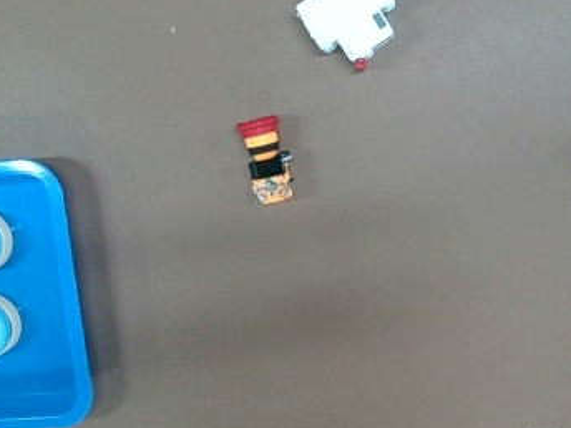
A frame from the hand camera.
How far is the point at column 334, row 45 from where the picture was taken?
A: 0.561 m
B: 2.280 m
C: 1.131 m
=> A: 0.561 m
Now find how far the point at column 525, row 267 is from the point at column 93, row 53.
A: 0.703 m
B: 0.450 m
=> B: 0.450 m
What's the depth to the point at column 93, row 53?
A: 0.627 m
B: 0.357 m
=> A: 0.627 m
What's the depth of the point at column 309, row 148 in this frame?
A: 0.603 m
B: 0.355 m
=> A: 0.603 m
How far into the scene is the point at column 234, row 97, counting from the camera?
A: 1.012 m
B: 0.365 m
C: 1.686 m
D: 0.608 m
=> D: 0.608 m
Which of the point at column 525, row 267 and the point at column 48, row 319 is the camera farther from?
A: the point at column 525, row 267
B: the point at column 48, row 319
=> B: the point at column 48, row 319
